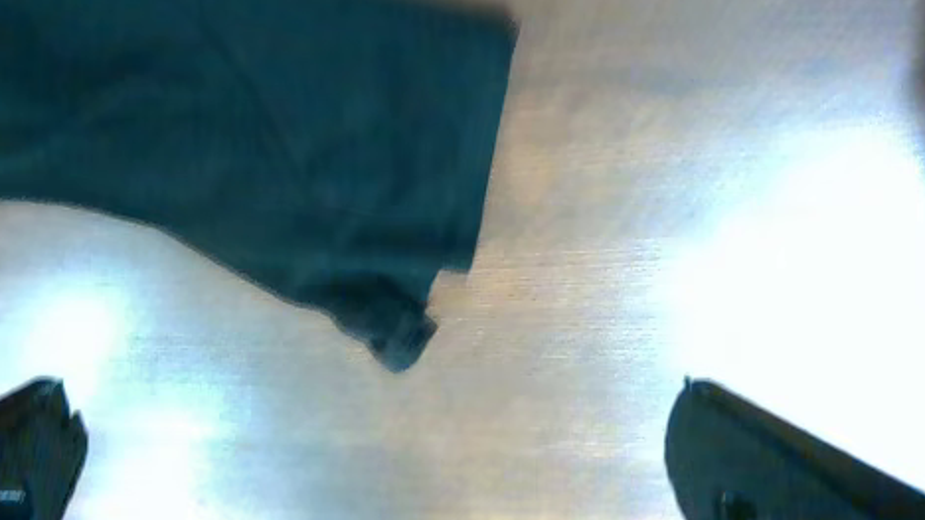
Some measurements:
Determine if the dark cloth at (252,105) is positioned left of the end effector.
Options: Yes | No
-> Yes
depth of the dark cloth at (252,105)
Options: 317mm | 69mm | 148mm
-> 317mm
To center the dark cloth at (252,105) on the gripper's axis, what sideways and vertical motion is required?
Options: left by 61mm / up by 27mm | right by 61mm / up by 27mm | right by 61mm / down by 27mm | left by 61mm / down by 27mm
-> left by 61mm / down by 27mm
